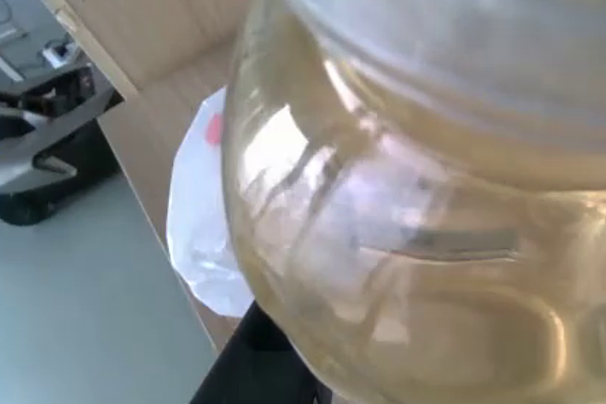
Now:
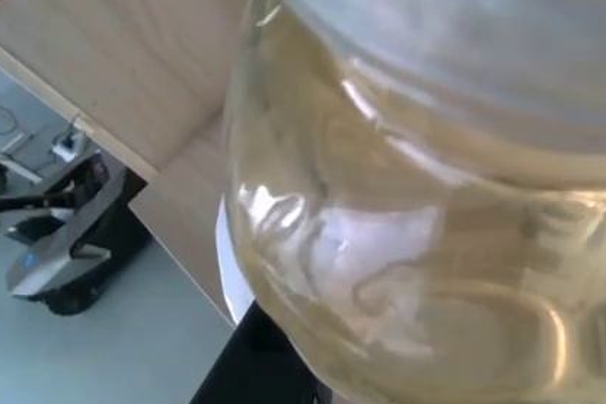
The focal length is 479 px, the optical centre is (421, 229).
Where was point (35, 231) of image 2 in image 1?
[2, 130]
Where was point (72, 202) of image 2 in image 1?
[49, 110]
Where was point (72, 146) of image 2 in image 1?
[64, 54]
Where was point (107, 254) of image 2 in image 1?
[72, 171]
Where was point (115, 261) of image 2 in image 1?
[80, 180]
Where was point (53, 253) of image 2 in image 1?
[15, 156]
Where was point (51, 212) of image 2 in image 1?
[23, 114]
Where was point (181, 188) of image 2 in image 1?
[158, 114]
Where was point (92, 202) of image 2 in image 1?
[69, 114]
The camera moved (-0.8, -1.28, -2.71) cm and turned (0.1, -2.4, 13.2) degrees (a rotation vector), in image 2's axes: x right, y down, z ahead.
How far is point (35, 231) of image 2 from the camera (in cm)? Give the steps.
In image 1: (2, 130)
Lens distortion: small
Without the rotation = (2, 130) rotated by (-0.1, 2.4, -13.2) degrees = (25, 227)
Parallax in x = 25 - 35 = -10 px
Pixels from centre = 25 - 421 = -396 px
Depth = (focal length * move right - pixels from centre * move ahead) / parallax = (479 * (-0.8) - (-396) * (-2.71)) / (-10) = (-383.2 - 1073.16) / (-10) = -1456.36 / (-10) = 145.6 cm
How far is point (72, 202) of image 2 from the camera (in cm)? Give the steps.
In image 1: (49, 110)
Lens distortion: small
Without the rotation = (49, 110) rotated by (-0.1, 2.4, -13.2) degrees = (64, 198)
Parallax in x = 64 - 72 = -8 px, too small to triangulate
Depth ~ 145.1 cm
